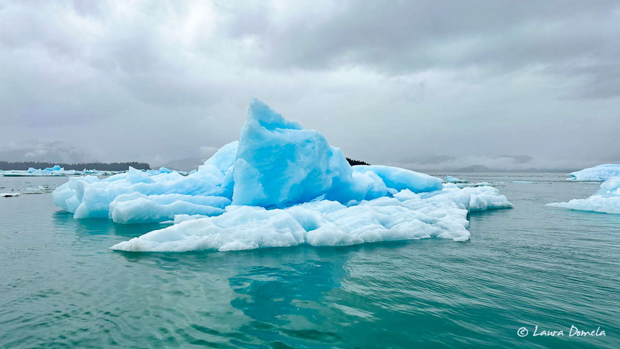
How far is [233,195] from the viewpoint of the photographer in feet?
38.5

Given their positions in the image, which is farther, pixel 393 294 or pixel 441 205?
pixel 441 205

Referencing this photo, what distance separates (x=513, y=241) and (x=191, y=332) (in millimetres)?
9296

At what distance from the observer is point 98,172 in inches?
3019

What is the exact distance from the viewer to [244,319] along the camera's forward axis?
13.1 ft

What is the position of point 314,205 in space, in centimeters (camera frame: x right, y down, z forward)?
(18, 116, 1123)

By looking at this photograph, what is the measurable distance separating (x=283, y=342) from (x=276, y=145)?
8.65 m

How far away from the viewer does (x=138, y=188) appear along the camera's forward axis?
13211 millimetres

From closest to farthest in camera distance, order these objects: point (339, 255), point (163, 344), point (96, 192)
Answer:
point (163, 344), point (339, 255), point (96, 192)

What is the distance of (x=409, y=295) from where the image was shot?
476cm

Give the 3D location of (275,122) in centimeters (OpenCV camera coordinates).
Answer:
(-140, -211, 1226)

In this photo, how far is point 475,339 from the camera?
3.51 m

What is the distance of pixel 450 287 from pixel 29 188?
134 feet

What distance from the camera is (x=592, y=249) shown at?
25.7ft

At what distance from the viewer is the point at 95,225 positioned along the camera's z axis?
11.1 m

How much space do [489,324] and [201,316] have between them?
12.4 ft

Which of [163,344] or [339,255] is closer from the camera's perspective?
[163,344]

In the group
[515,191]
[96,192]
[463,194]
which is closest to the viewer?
[96,192]

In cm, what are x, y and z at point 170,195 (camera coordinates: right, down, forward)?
(-567, 84, 1223)

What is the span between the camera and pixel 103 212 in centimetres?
1308

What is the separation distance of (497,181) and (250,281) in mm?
68940

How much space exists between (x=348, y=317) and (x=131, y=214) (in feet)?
33.1

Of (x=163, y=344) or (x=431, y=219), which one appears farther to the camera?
(x=431, y=219)
